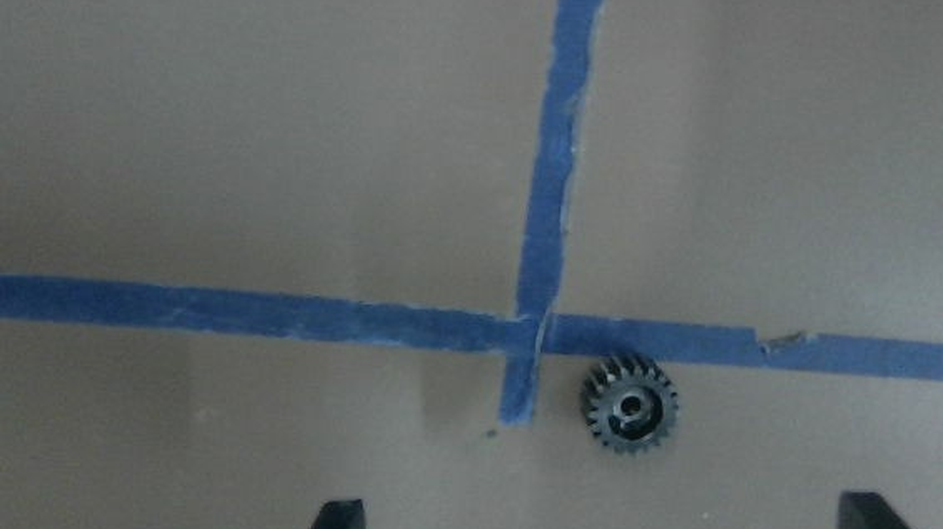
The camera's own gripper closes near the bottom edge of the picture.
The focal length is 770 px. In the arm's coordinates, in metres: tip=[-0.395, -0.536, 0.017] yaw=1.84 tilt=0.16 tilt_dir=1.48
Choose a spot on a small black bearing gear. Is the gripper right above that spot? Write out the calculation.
Small black bearing gear: at (629, 406)
Spot straight below the gripper: (571, 453)
Offset right in the picture ≈ 0.013 m
Offset up in the picture ≈ 0.013 m
Picture right, in the arm's axes = (cos(yaw), sin(yaw)) = (cos(1.84), sin(1.84)) = (-0.266, 0.964)
Picture up, in the arm's axes = (-sin(yaw), cos(yaw)) = (-0.964, -0.266)
Move = offset right × picture right + offset up × picture up = 0.013 × (-0.266, 0.964) + 0.013 × (-0.964, -0.266) = (-0.016, 0.009) m
New position = tip + move = (-0.395, -0.536) + (-0.016, 0.009) = (-0.411, -0.527) m
Distance to move = √((-0.016)² + 0.009²) = 0.018 m
Lined up (within 0.02 m)? 0.018 < 0.02, so yes
